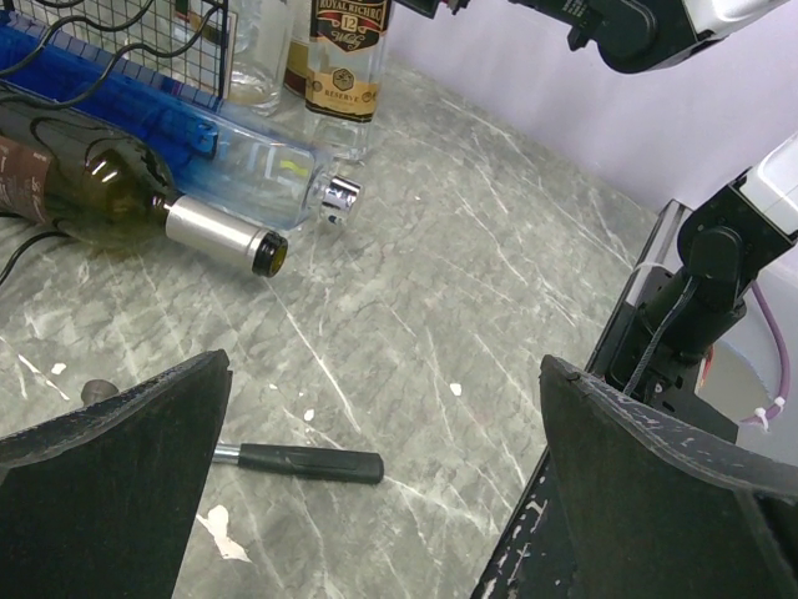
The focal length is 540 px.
Aligning the TCP with the wine bottle at pixel column 41, row 161 requires a shift to the left.
Straight-line range from the fingertips to the brown label at pixel column 353, row 28: 37.4 centimetres.
For the fingertips to be even with the wine bottle at pixel column 41, row 161, the arm must advance 16.9 centimetres.
